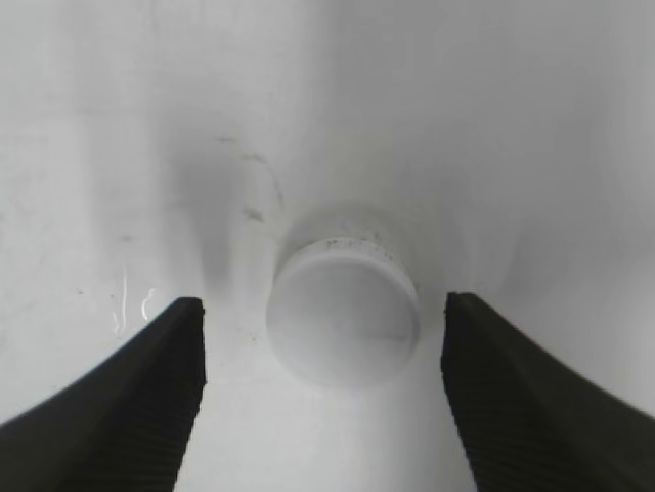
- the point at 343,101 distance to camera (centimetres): 12
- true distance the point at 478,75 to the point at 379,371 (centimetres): 8
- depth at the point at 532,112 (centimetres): 12
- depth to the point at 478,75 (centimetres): 12
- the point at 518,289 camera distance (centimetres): 13
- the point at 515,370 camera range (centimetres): 8
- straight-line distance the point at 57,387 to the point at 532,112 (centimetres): 16
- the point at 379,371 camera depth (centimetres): 13
